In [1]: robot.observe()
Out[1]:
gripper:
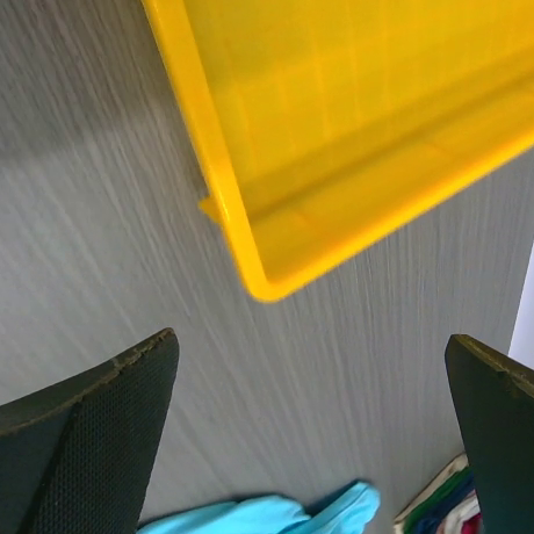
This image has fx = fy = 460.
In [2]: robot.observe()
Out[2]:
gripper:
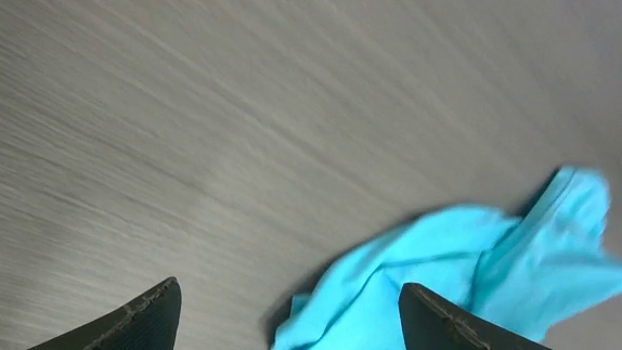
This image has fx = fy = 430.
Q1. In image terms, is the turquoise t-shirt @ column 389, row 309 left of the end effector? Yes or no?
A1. no

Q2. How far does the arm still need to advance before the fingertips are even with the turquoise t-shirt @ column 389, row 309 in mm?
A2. 117 millimeters in the pointing direction.

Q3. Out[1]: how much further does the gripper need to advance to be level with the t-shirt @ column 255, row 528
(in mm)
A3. About 26 millimeters along the axis.

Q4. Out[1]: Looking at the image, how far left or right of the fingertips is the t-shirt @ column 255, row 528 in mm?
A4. 72 millimeters left to line up with the t-shirt @ column 255, row 528.

